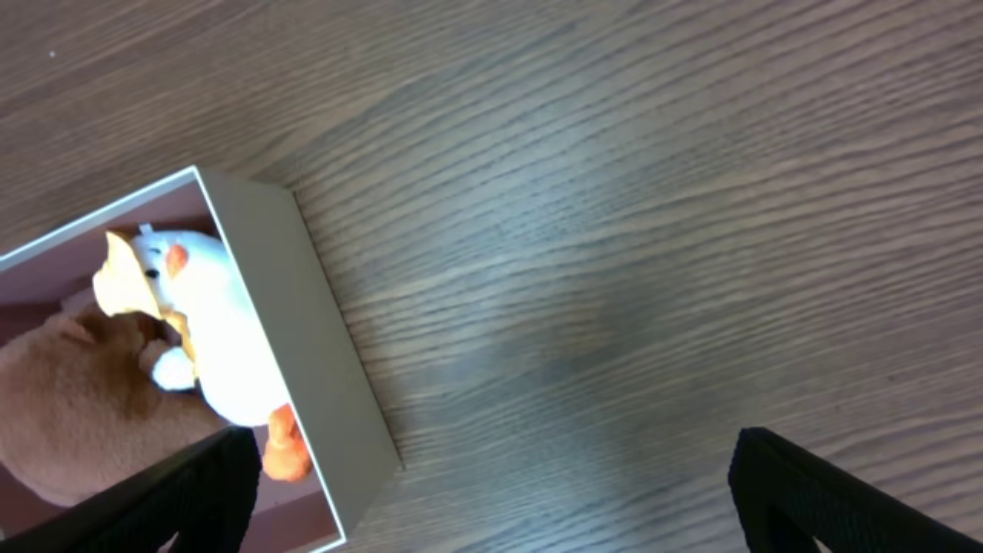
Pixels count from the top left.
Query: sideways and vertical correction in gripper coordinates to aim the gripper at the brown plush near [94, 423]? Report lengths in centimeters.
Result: Move the gripper 21 cm to the left and 11 cm down.
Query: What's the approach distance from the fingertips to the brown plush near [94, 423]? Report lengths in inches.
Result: It's 5 in.
